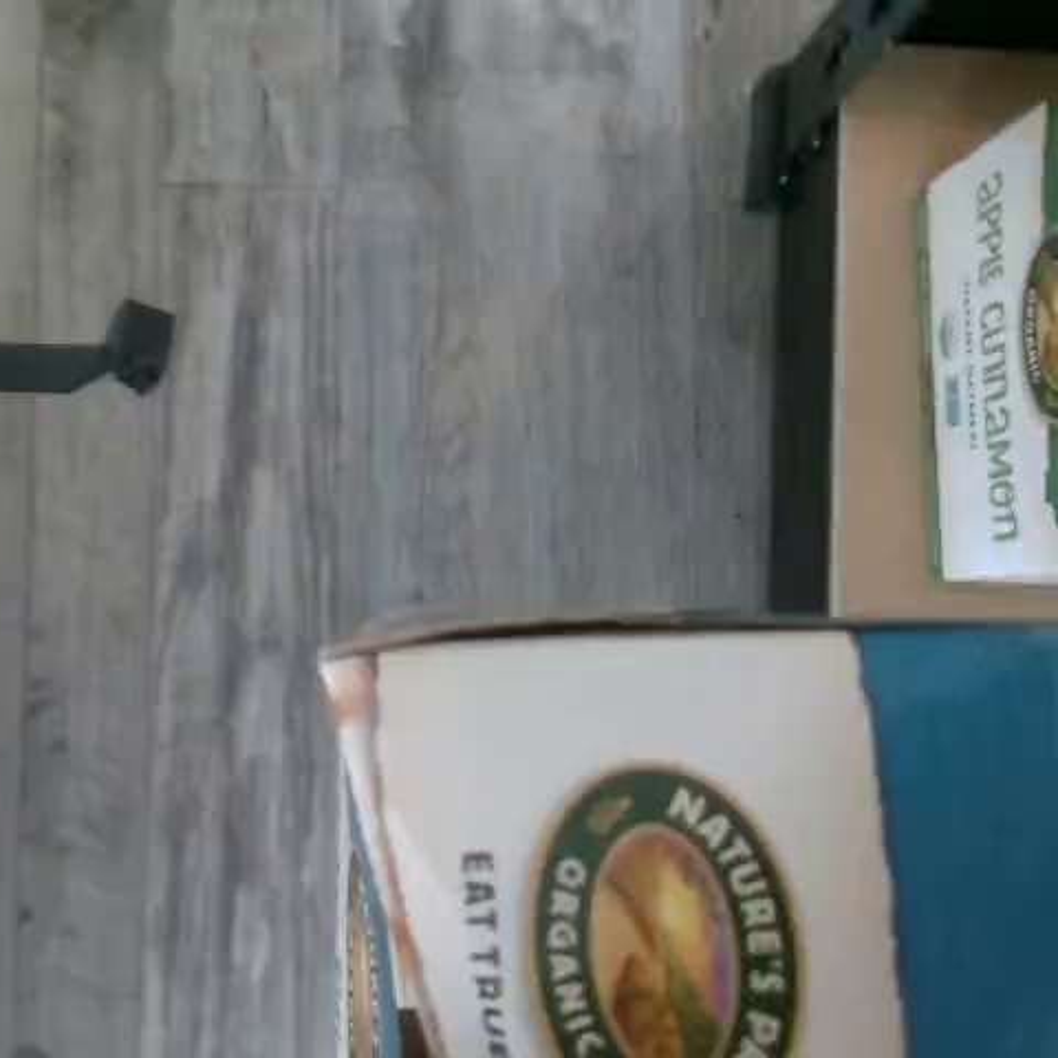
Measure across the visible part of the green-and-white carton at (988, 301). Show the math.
Physical size ~ 12.3 cm
Edges: (988, 144), (988, 580)
Apparent size = 580 - 144 = 436 px
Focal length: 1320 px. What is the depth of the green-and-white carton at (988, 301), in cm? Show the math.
Distance = focal length * physical size / apparent size = 1320 * 12.3 / 436 = 37.2 cm
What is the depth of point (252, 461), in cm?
50.6
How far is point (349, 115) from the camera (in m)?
0.514
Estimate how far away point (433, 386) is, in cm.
50.7
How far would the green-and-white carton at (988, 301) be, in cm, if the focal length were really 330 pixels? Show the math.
Distance = focal length * physical size / apparent size = 330 * 12.3 / 436 = 9.3 cm
